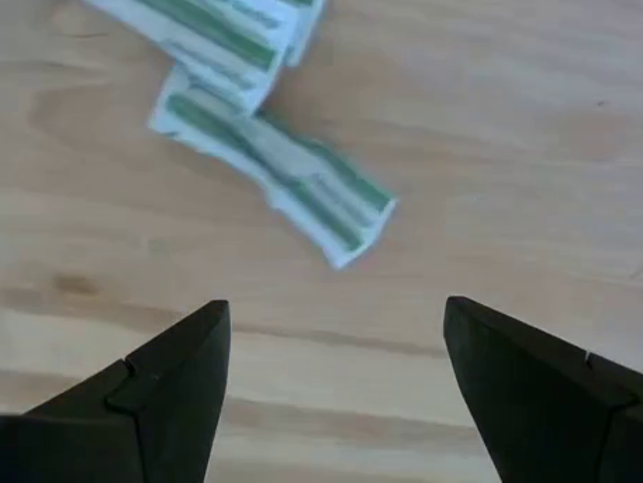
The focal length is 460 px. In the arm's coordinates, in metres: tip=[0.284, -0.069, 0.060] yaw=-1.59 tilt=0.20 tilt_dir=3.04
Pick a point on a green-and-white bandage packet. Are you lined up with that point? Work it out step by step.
Green-and-white bandage packet: at (327, 196)
Spot straight below the gripper: (324, 202)
Gap right in the picture ≈ 0.001 m
Gap up in the picture ≈ 0.003 m
Picture right, in the arm's axes = (cos(yaw), sin(yaw)) = (cos(-1.59), sin(-1.59)) = (-0.019, -1.000)
Picture up, in the arm's axes = (-sin(yaw), cos(yaw)) = (1.000, -0.019)
Move = gap right × picture right + gap up × picture up = 0.001 × (-0.019, -1.000) + 0.003 × (1.000, -0.019) = (0.003, -0.001) m
Goal = tip + move = (0.284, -0.069) + (0.003, -0.001) = (0.287, -0.070) m
Length of the move = √(0.003² + (-0.001)²) = 0.003 m
Lined up (within 0.02 m)? 0.003 < 0.02, so yes
